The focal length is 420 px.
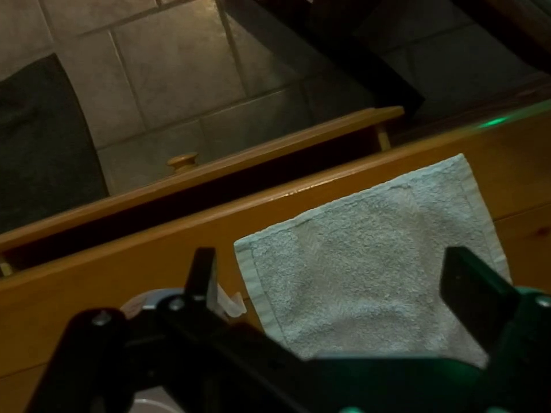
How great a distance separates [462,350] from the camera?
387 millimetres

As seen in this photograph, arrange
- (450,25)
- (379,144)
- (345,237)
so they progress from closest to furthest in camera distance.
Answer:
1. (345,237)
2. (379,144)
3. (450,25)

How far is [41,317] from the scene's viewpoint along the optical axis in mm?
379

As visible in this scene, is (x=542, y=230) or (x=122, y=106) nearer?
(x=542, y=230)

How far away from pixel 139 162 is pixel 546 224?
1159mm

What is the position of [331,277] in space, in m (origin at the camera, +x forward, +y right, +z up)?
(0.373, 0.049, -0.062)

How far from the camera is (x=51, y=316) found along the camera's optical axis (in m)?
0.379

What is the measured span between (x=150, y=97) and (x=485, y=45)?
0.985 m

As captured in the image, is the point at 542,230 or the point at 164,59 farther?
the point at 164,59

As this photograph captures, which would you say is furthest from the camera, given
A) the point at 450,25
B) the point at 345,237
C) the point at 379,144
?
the point at 450,25

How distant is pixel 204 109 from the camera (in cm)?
129.3

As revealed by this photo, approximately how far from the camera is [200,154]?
4.329 ft

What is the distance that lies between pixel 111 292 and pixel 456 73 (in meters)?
1.180

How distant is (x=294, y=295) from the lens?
1.216 feet

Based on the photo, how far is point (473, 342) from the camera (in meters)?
0.387

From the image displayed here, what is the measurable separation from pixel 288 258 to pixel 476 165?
7.18 inches

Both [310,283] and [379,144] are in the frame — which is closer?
[310,283]

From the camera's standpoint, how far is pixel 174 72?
4.168 ft

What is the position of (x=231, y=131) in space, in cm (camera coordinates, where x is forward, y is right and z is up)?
(130.6, -14.0, 23.3)

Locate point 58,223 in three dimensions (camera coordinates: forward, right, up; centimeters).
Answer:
(49.5, -26.2, -2.1)

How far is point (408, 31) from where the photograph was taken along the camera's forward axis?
4.009 ft

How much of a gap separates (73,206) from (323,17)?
93.1 centimetres

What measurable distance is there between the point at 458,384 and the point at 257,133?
4.096ft
